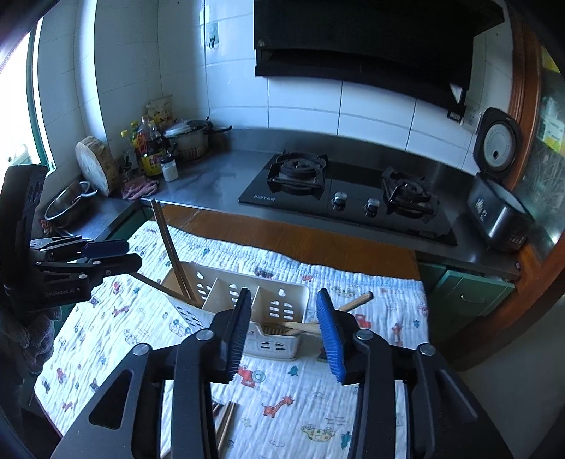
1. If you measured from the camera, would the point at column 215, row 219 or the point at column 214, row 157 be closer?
the point at column 215, row 219
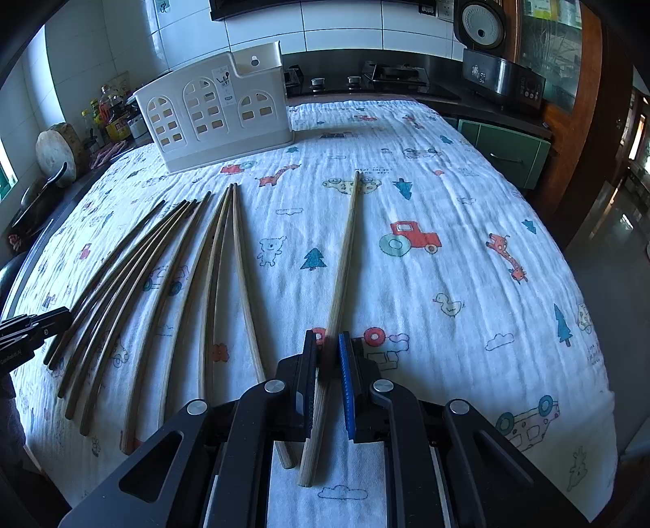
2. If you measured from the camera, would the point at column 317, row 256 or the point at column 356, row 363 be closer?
the point at column 356, row 363
